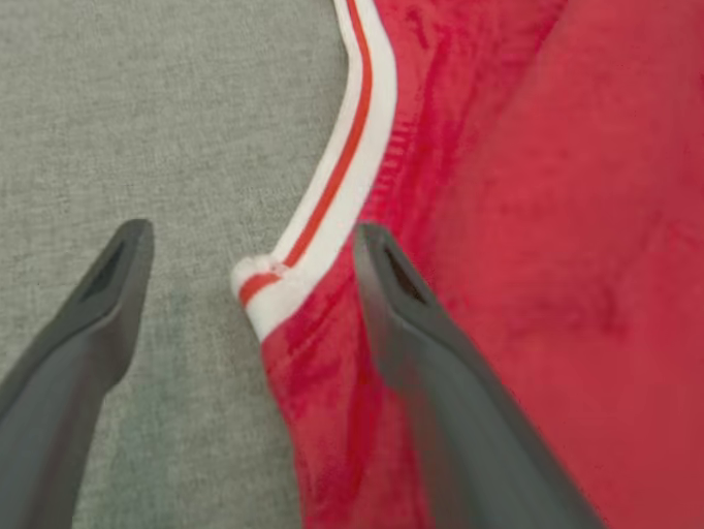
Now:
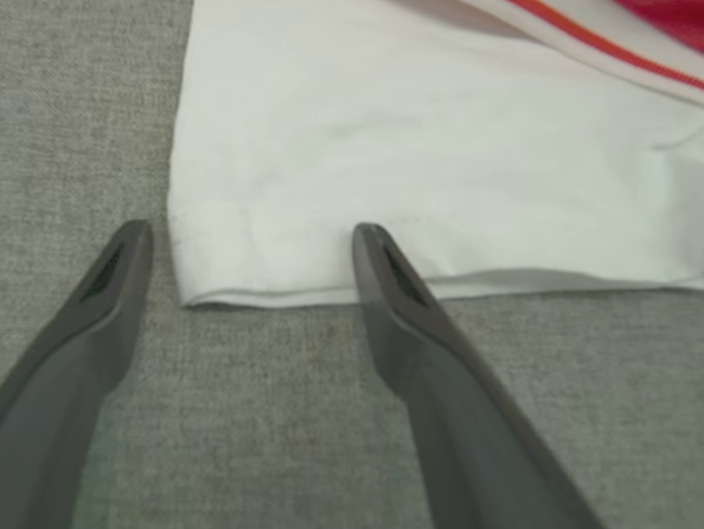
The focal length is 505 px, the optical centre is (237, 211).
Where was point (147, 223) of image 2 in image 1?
moved
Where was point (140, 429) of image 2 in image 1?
moved
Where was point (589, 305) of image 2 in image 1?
out of view
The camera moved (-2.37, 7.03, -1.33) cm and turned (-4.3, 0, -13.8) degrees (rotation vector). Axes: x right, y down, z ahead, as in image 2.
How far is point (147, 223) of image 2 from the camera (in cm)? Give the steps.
In image 1: it moved, so can't triangulate
Depth ≈ 9.7 cm
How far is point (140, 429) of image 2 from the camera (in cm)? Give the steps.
In image 1: it moved, so can't triangulate
Depth ≈ 8.6 cm
